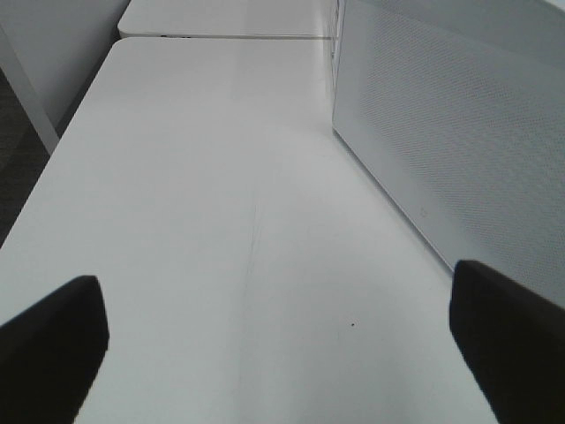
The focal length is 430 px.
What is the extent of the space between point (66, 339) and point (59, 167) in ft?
1.567

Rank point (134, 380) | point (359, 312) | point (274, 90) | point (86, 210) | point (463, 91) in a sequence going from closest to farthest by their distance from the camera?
point (463, 91)
point (134, 380)
point (359, 312)
point (86, 210)
point (274, 90)

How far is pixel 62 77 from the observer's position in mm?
628

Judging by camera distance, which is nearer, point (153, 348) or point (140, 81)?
point (153, 348)

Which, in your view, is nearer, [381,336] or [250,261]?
[381,336]

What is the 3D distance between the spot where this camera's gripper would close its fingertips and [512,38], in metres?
0.242

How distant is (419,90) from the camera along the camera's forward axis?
369mm

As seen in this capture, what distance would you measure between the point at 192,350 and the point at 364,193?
0.245m

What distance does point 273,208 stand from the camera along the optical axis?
476mm

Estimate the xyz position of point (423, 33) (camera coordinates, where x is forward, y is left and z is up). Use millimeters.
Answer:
(344, -112, 125)

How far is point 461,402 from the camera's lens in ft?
1.122

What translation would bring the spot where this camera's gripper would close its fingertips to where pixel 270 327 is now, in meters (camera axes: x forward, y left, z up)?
(0.264, 0.009, -0.087)

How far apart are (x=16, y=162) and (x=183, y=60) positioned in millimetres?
1197

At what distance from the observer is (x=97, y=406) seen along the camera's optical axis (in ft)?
1.122

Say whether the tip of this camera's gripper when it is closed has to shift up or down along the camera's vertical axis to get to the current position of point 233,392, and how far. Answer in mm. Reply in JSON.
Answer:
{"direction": "down", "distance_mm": 127}

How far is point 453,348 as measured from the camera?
37.1 centimetres

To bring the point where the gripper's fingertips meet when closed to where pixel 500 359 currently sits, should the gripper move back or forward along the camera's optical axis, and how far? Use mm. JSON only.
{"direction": "back", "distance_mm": 21}

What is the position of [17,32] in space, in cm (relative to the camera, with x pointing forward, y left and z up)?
(53.4, 32.0, 19.5)

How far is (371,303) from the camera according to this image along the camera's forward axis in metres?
0.400

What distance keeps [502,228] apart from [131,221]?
1.156ft

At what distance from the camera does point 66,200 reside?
0.486m

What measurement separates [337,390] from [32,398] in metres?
0.301

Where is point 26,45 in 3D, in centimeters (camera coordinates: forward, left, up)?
(55.1, 31.9, 18.5)

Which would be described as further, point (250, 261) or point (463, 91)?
point (250, 261)

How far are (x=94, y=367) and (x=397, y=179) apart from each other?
38.1 centimetres

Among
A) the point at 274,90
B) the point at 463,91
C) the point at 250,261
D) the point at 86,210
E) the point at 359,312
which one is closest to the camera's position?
the point at 463,91

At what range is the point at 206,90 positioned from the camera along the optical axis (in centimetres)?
62.3
